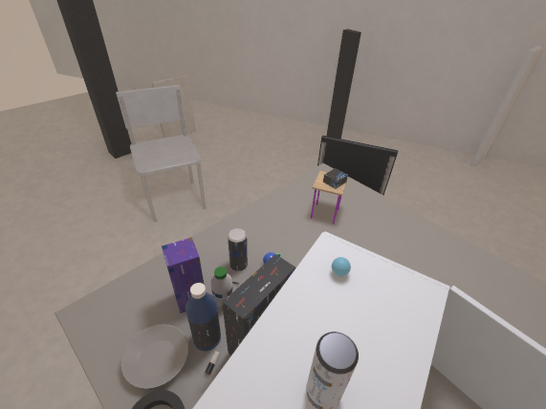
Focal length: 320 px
How much distance separates the camera from the bottle at [221, 286]? Roughly is fine.
Answer:
The distance from the camera to the bottle at [221, 286] is 80 cm.
How much distance separates the camera from the can at [331, 370]? Roughly is fine.
Answer:
The distance from the camera to the can at [331, 370] is 38 cm.
How much distance separates the camera from point [123, 339]? Roughly is fine.
Answer:
The distance from the camera to point [123, 339] is 79 cm.
